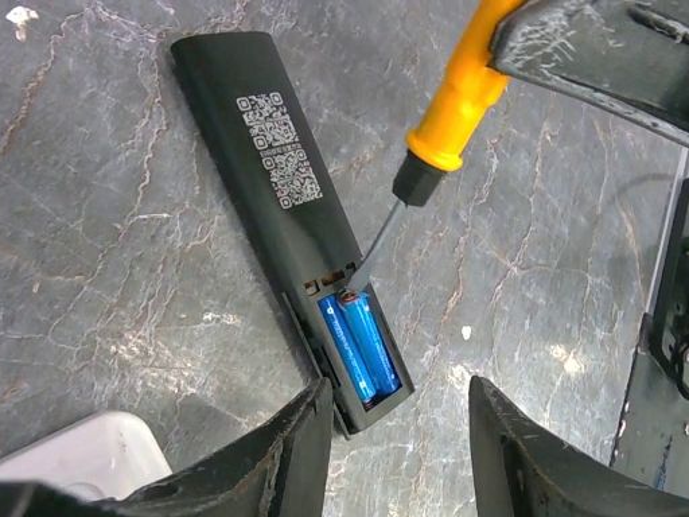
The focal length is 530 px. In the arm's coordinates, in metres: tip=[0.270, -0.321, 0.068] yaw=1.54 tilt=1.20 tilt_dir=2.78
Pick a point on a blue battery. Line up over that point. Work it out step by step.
Blue battery: at (351, 302)
Spot straight below the gripper: (296, 404)
Offset right in the picture ≈ 0.012 m
Offset up in the picture ≈ 0.037 m
Picture right, in the arm's axes = (cos(yaw), sin(yaw)) = (cos(1.54), sin(1.54)) = (0.031, 1.000)
Picture up, in the arm's axes = (-sin(yaw), cos(yaw)) = (-1.000, 0.031)
Move = offset right × picture right + offset up × picture up = 0.012 × (0.031, 1.000) + 0.037 × (-1.000, 0.031) = (-0.037, 0.013) m
New position = tip + move = (0.270, -0.321) + (-0.037, 0.013) = (0.233, -0.308) m
Length of the move = √((-0.037)² + 0.013²) = 0.039 m
Already lined up (within 0.02 m)? 0.039 ≥ 0.02, so no
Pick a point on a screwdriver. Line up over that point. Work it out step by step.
Screwdriver: at (471, 88)
Spot straight below the gripper: (296, 404)
Offset right in the picture ≈ 0.000 m
Offset up in the picture ≈ 0.079 m
Picture right, in the arm's axes = (cos(yaw), sin(yaw)) = (cos(1.54), sin(1.54)) = (0.031, 1.000)
Picture up, in the arm's axes = (-sin(yaw), cos(yaw)) = (-1.000, 0.031)
Move = offset right × picture right + offset up × picture up = 0.000 × (0.031, 1.000) + 0.079 × (-1.000, 0.031) = (-0.079, 0.002) m
New position = tip + move = (0.270, -0.321) + (-0.079, 0.002) = (0.191, -0.319) m
Length of the move = √((-0.079)² + 0.002²) = 0.079 m
Already lined up (within 0.02 m)? 0.079 ≥ 0.02, so no
